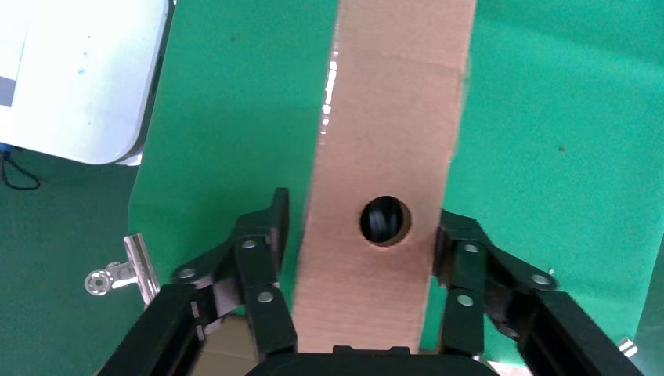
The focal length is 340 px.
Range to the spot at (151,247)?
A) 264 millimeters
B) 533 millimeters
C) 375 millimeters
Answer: C) 375 millimeters
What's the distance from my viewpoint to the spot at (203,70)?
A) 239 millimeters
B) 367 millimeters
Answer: B) 367 millimeters
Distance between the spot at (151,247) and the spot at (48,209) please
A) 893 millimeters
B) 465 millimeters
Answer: A) 893 millimeters
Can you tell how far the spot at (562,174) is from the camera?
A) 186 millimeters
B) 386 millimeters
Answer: B) 386 millimeters
